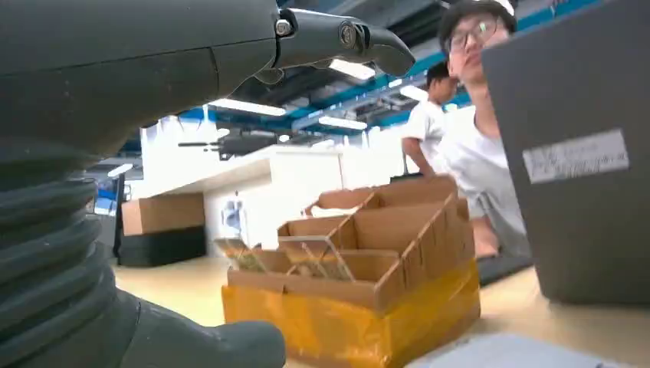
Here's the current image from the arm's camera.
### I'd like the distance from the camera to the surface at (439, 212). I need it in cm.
Somewhere near 25.7 centimetres.

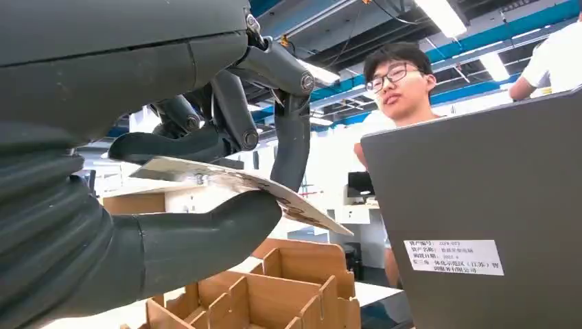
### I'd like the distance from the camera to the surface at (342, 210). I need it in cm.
Somewhere near 273.6 centimetres.

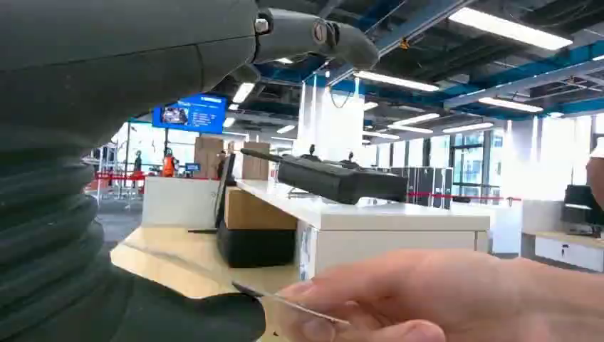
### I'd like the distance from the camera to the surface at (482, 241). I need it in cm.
Somewhere near 31.6 centimetres.

